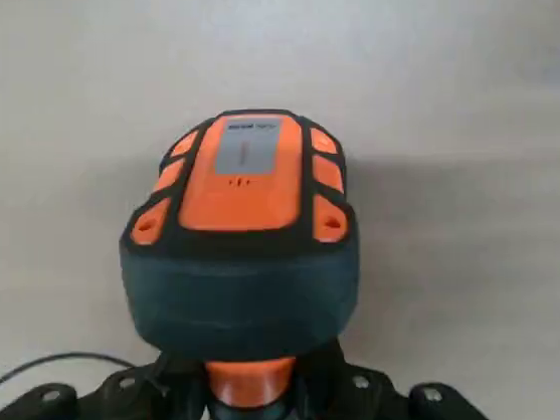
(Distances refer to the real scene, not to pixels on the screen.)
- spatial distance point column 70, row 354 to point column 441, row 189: 8.7 inches.
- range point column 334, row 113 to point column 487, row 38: 2.8 inches.
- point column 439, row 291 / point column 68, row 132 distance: 7.8 inches.
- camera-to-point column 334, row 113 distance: 6.9 inches.
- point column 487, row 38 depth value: 6.5 inches.
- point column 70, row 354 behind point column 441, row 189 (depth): 1.5 inches.
